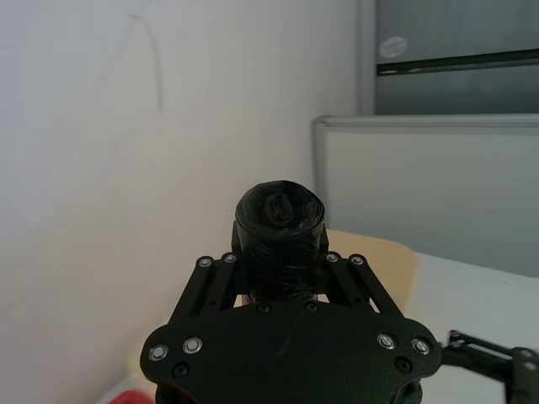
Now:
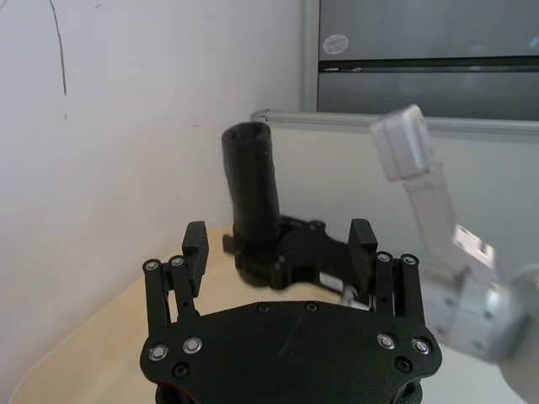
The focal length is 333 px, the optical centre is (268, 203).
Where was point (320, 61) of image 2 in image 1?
[377, 65]
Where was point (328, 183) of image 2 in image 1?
[387, 184]
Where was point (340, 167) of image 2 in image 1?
[399, 168]
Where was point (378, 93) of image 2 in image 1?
[438, 92]
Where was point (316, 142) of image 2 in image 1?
[374, 144]
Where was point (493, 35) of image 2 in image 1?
out of view
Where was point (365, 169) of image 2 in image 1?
[424, 169]
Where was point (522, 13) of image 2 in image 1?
out of view
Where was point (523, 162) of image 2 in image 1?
out of view
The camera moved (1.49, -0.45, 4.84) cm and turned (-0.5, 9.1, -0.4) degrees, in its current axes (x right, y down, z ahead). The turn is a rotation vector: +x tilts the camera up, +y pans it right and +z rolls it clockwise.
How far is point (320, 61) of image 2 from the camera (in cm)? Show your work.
Same point in image 1: (377, 65)
Lens distortion: small
Corrected for the turn = (377, 65) rotated by (0.5, -9.1, 0.4) degrees = (322, 67)
Shift in y = 67 − 61 = 6 px, too small to triangulate
Estimated depth ≈ 95.6 cm
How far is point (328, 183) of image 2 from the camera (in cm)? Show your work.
Same point in image 1: (387, 184)
Lens distortion: small
Corrected for the turn = (387, 184) rotated by (0.5, -9.1, 0.4) degrees = (330, 183)
Shift in x = 330 − 328 = 2 px, too small to triangulate
Estimated depth ≈ 73.8 cm
